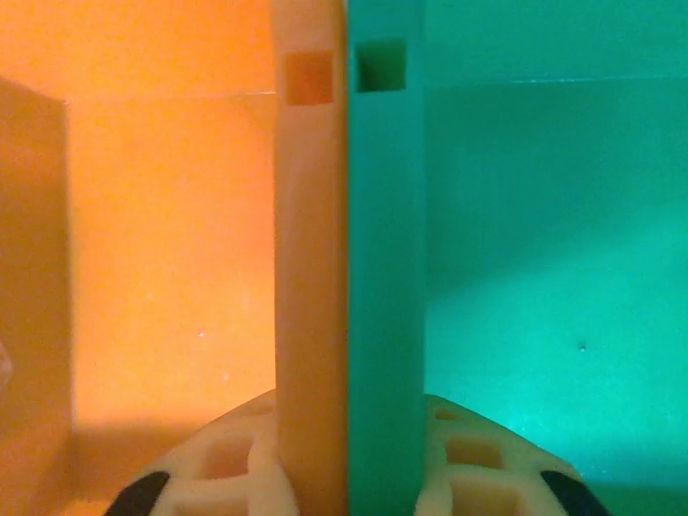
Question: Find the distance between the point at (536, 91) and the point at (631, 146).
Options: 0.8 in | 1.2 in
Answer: 1.2 in

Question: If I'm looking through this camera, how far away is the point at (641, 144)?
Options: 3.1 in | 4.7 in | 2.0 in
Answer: 4.7 in

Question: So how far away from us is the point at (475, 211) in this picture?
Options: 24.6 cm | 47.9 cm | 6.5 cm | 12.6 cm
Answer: 12.6 cm

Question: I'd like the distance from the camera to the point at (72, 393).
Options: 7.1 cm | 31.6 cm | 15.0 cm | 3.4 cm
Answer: 15.0 cm

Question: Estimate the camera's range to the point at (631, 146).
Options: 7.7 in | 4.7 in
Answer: 4.7 in

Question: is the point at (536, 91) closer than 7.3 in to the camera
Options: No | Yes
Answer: Yes

